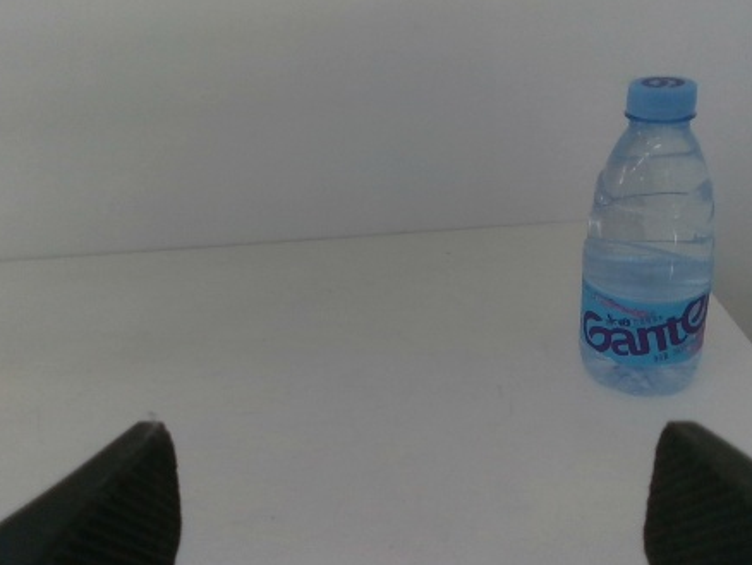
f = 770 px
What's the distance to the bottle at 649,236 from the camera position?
38 cm
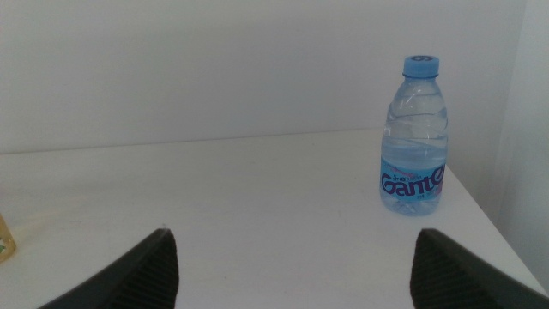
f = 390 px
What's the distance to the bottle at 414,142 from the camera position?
38 cm
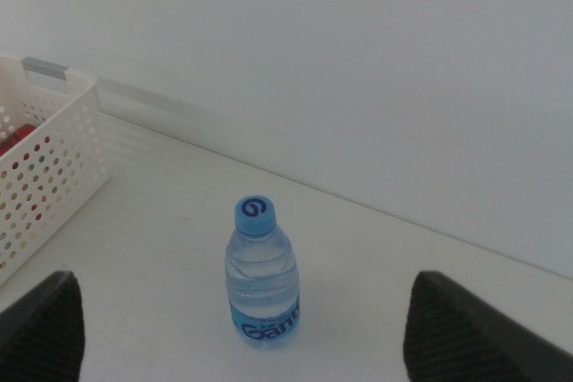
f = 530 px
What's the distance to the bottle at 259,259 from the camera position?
42 cm
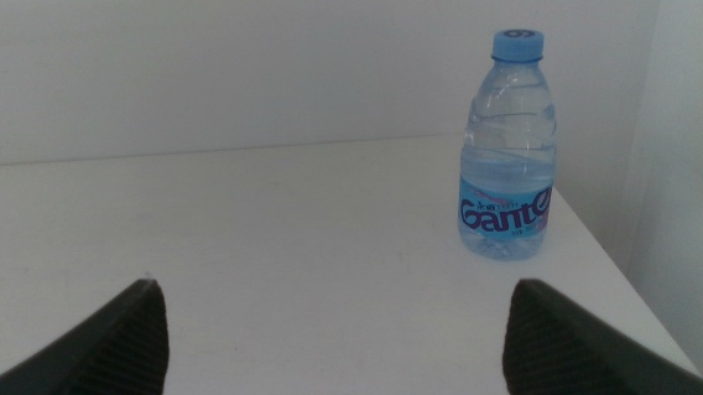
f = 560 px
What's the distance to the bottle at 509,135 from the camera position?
38 cm
